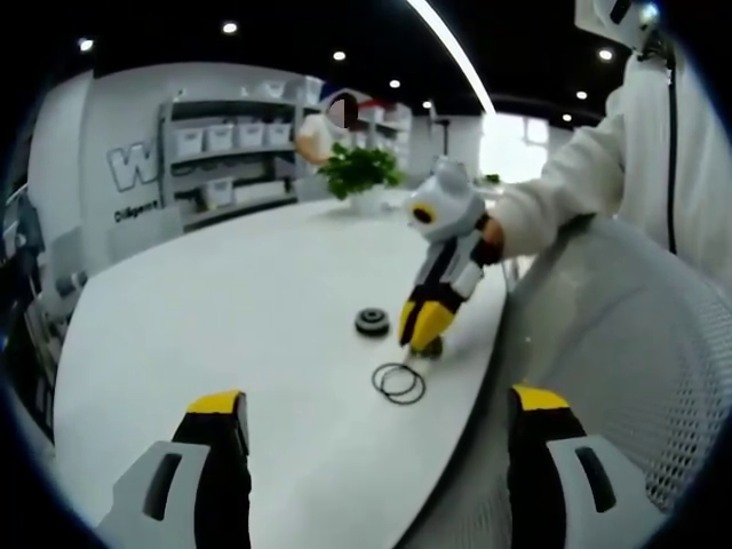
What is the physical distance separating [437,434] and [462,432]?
0.080 feet

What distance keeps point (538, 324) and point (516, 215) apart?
140 millimetres

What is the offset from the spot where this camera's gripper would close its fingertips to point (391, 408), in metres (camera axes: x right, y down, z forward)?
(0.014, 0.056, 0.081)

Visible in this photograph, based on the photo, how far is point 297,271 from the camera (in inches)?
18.36

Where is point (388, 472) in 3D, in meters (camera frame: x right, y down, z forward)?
(0.012, 0.143, 0.140)

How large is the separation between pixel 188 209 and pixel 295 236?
2.213 meters

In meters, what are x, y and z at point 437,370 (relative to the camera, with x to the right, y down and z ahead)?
(0.069, 0.094, 0.239)

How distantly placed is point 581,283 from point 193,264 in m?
0.775

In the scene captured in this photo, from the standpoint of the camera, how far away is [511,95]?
2.935 m

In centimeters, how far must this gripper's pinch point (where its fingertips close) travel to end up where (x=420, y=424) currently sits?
9.9

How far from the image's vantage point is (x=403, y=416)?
0.189 m

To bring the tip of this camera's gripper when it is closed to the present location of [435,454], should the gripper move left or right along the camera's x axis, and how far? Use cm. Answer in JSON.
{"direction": "right", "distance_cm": 4.6}

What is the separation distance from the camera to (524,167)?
3.821m

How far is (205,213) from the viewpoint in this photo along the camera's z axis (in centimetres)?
178.2

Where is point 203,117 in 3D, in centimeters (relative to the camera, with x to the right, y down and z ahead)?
(-176.3, -170.8, 163.1)

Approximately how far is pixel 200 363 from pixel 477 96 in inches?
208.75

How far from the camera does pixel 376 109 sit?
3.105m

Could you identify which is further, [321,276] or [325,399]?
[321,276]

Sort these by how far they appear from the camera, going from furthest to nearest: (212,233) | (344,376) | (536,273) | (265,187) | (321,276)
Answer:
(265,187)
(212,233)
(321,276)
(536,273)
(344,376)

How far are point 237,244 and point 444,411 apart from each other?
0.709 meters

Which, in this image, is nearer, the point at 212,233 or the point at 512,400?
the point at 512,400

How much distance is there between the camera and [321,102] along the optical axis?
2794 millimetres

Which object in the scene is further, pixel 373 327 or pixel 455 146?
pixel 455 146

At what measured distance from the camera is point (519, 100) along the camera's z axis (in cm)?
295.2

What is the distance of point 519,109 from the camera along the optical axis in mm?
3401

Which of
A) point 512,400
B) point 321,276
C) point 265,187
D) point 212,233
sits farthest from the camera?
point 265,187

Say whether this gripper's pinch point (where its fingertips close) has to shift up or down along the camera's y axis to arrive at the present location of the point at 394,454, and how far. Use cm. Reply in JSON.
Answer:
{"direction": "down", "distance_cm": 7.7}
